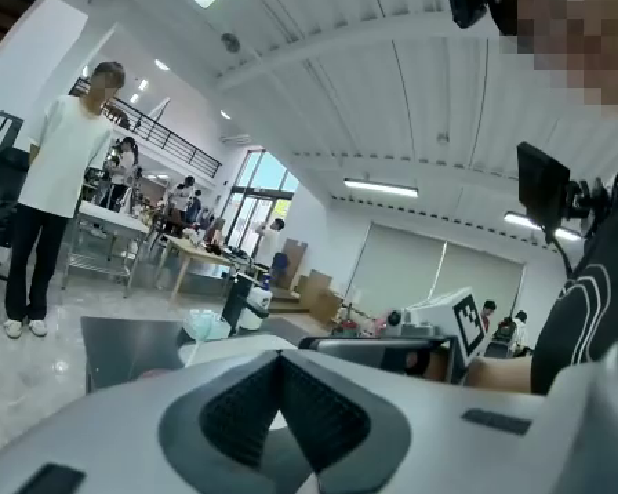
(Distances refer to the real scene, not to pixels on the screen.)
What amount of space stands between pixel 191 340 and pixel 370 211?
4594mm

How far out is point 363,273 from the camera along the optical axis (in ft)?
14.69

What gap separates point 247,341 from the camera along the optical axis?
57.5cm

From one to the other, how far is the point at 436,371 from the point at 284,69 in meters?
2.53

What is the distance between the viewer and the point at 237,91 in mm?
2260

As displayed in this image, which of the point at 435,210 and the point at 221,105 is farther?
the point at 435,210

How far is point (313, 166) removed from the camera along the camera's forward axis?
11.203ft

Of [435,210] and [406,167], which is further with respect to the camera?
[435,210]

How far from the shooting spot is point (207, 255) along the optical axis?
2.00m

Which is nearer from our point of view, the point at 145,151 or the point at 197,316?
the point at 197,316

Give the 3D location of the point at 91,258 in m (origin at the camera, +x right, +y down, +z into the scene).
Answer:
(-2.233, 0.113, 1.471)

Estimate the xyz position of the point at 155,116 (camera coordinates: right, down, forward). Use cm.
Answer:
(-492.4, -443.8, 510.9)

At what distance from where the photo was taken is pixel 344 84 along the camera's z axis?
1.80 meters

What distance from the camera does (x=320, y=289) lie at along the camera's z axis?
15.357 feet

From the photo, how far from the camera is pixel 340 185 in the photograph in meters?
4.27

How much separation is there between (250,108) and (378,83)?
5.896ft

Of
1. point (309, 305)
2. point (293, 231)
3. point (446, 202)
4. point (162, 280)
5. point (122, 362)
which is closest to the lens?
point (122, 362)

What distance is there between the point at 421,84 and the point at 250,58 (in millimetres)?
1686

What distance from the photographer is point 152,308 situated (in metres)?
1.68

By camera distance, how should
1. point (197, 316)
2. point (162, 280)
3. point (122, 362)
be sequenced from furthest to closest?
1. point (162, 280)
2. point (197, 316)
3. point (122, 362)

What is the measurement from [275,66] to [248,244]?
4049 millimetres

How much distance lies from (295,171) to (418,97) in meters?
2.52

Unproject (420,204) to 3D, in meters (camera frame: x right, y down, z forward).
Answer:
(2.101, -0.788, 3.760)
